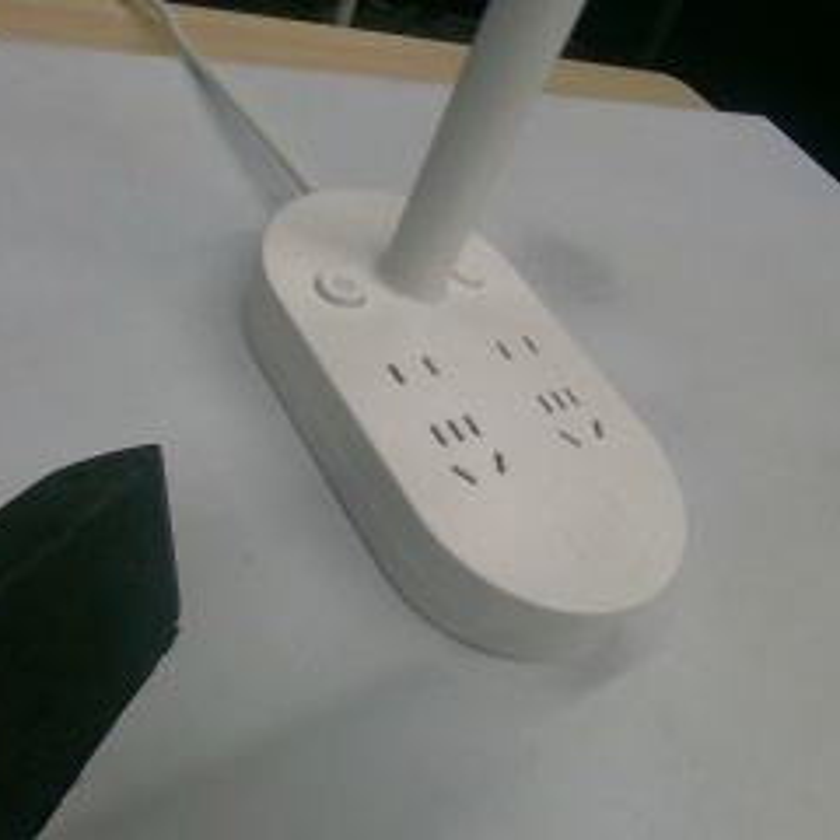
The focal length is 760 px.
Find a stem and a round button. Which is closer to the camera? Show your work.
Stem: at (474, 141), depth ≈ 21.1 cm
Round button: at (344, 285), depth ≈ 23.7 cm
Depths: 21.1 < 23.7
Closer: stem
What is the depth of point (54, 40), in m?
0.346
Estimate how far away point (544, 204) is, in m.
0.395
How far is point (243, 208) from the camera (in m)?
0.295
